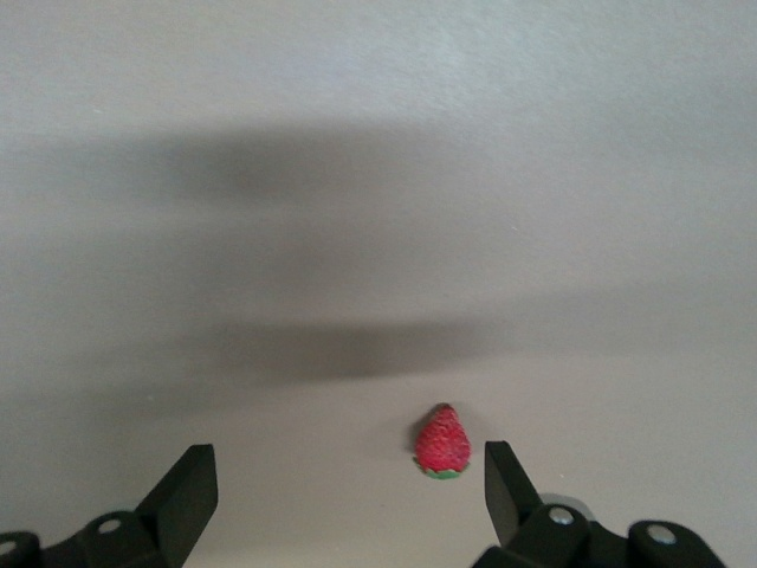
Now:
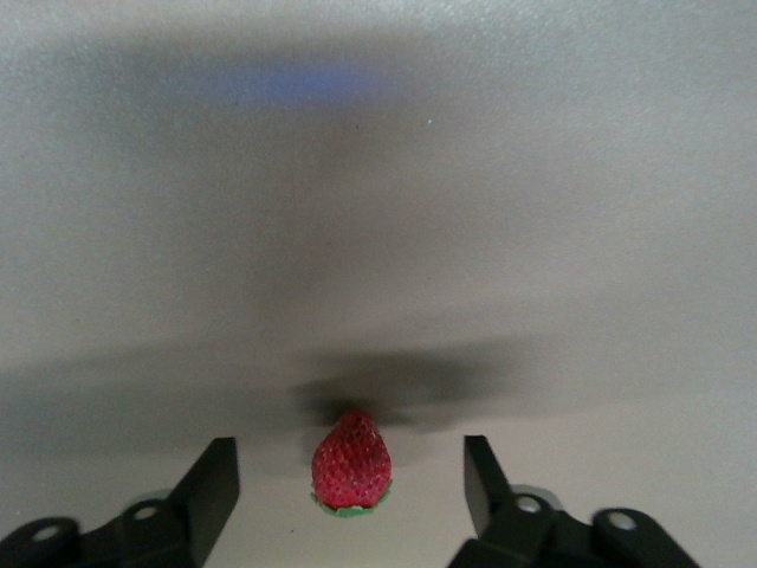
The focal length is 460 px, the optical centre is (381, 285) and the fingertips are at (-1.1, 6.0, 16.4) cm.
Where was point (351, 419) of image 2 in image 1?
[444, 412]
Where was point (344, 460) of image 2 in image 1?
[442, 438]
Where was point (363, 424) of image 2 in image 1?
[452, 416]
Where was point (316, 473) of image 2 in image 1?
[421, 447]
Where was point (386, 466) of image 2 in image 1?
[468, 446]
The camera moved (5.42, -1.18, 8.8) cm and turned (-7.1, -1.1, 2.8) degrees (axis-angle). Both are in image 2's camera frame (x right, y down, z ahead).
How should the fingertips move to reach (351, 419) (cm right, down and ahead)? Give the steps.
Match in image 1: (444, 412)
Lens distortion: small
Without the rotation = (444, 412) rotated by (7.1, 1.1, -2.8) degrees = (456, 349)
Parallax in x = 456 - 351 = 105 px
Pixels from centre = 456 - 381 = 75 px
Depth = (focal length · move right - pixels from centre · move ahead) / parallax = (460 · 5.42 - 75 · 8.8) / 105 = (2493.2 - 660) / 105 = 1833.2 / 105 = 17.5 cm
Right of the camera = (x - centre x) · depth / focal length = (351 - 381) · 17.5 / 460 = -1.1 cm
Down from the camera = (y - centre y) · depth / focal length = (419 - 285) · 17.5 / 460 = 5.1 cm
Offset = (right, down, depth) - fingertips = (-1.1, 5.1, 17.5) - (-1.1, 6.0, 16.4) = (0.0, -0.9, 1.1) cm
Between the fingers? maybe
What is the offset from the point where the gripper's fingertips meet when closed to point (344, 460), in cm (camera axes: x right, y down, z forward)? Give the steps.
Match in image 1: (442, 438)
Lens distortion: small
Without the rotation = (442, 438) rotated by (7.1, 1.1, -2.8) degrees = (455, 374)
Parallax in x = 455 - 344 = 111 px
Pixels from centre = 455 - 381 = 74 px
Depth = (focal length · move right - pixels from centre · move ahead) / parallax = (460 · 5.42 - 74 · 8.8) / 111 = (2493.2 - 651.2) / 111 = 1842 / 111 = 16.6 cm
Right of the camera = (x - centre x) · depth / focal length = (344 - 381) · 16.6 / 460 = -1.3 cm
Down from the camera = (y - centre y) · depth / focal length = (460 - 285) · 16.6 / 460 = 6.3 cm
Offset = (right, down, depth) - fingertips = (-1.3, 6.3, 16.6) - (-1.1, 6.0, 16.4) = (-0.2, 0.3, 0.2) cm
Between the fingers? yes
